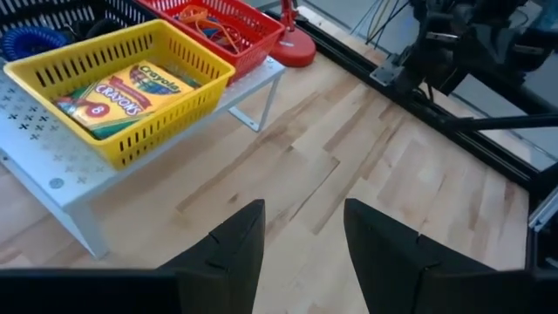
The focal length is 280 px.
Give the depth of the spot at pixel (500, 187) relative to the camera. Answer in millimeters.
The spot at pixel (500, 187) sits 604mm from the camera.
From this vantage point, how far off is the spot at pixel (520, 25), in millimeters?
The spot at pixel (520, 25) lies at roughly 416mm from the camera.
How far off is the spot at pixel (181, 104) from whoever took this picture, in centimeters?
Seen from the camera, the spot at pixel (181, 104) lies at a depth of 24.9cm.
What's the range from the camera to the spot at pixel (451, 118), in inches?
The spot at pixel (451, 118) sits 25.8in from the camera.
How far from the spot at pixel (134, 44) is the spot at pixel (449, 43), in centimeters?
A string stretched from the spot at pixel (449, 43) to the spot at pixel (134, 44) would measure 45.2cm.
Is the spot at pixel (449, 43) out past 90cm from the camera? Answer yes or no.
No
